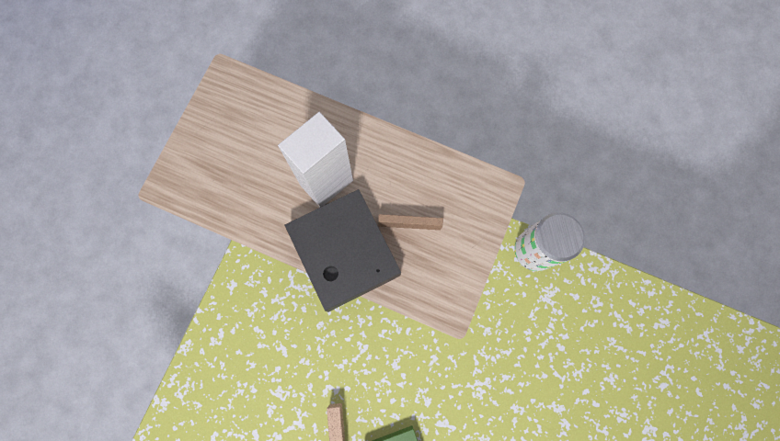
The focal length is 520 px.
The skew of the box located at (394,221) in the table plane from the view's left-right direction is 3°.
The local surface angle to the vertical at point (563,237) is 90°.
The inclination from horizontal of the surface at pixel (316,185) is 90°.
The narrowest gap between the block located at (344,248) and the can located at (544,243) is 7 inches.
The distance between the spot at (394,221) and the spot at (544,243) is 9 inches.
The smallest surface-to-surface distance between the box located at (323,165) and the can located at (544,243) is 11 inches.
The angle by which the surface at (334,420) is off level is 0°.
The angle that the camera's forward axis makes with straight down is 12°.
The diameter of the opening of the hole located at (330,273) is 1 inch.
